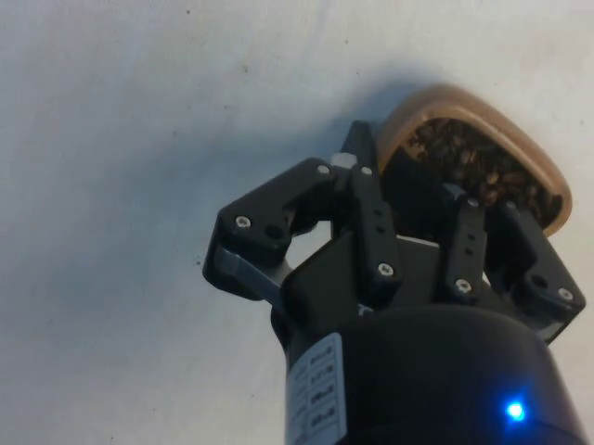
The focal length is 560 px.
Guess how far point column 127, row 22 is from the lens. 239 millimeters.
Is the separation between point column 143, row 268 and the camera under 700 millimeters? Yes.
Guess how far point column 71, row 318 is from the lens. 344 millimeters.
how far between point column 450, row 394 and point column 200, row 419 331 millimeters.
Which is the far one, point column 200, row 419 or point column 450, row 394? Point column 200, row 419.
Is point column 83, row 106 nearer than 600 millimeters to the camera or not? Yes.
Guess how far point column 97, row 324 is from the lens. 347 millimeters.
